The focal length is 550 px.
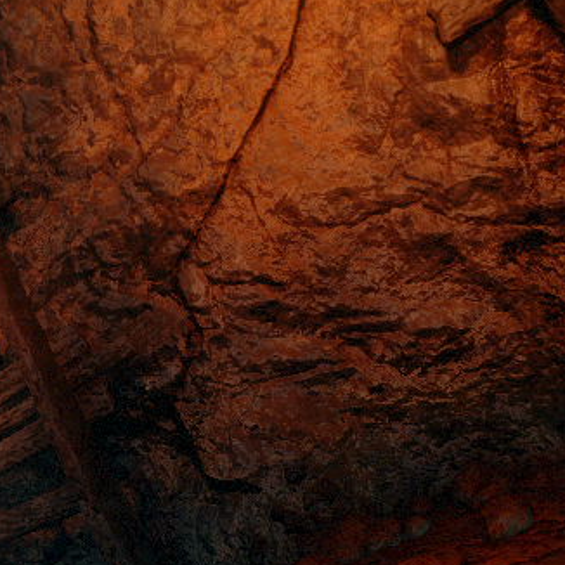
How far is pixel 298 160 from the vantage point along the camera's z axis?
3561 mm

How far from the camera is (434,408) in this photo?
136 inches

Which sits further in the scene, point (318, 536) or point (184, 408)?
point (184, 408)

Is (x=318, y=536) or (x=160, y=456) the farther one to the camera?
(x=160, y=456)

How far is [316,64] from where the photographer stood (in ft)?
11.8

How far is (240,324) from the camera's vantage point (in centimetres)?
372

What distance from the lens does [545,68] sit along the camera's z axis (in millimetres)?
2987

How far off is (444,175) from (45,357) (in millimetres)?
2791

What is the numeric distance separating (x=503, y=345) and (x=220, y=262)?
69.0 inches

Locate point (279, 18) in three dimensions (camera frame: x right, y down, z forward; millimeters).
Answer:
(-57, -1575, 3720)

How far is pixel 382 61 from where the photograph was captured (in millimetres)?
3437

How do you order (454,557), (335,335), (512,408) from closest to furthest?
1. (454,557)
2. (512,408)
3. (335,335)

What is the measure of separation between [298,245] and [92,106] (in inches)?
74.7

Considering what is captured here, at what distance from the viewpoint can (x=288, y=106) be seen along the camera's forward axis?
3639 millimetres

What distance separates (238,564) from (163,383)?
1350 mm

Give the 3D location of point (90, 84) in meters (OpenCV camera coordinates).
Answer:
(-1.41, -1.40, 4.12)

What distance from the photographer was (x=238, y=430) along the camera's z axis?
369 cm

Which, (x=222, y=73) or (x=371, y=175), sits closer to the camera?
(x=371, y=175)

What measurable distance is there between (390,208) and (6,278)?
2.63 meters

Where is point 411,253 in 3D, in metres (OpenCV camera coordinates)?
(0.73, -0.14, 3.48)

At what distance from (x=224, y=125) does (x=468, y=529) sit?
2.71 m

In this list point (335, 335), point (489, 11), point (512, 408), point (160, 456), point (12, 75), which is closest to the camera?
point (489, 11)

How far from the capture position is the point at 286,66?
369cm
